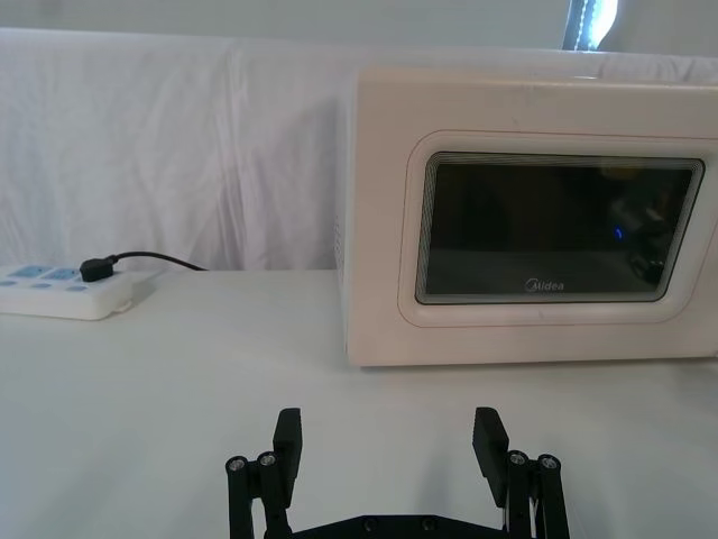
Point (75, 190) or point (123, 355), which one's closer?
point (123, 355)
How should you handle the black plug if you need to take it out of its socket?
Grip the plug body, don't pull the cable.
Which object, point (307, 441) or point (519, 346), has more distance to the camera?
point (519, 346)
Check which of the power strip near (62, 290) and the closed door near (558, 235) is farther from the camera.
the power strip
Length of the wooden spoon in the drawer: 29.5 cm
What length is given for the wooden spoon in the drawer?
29.5 cm
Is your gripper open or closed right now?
Your gripper is open.
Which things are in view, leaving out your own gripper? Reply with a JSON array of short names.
["microwave", "power strip", "black plug with cable", "white table", "white curtain"]
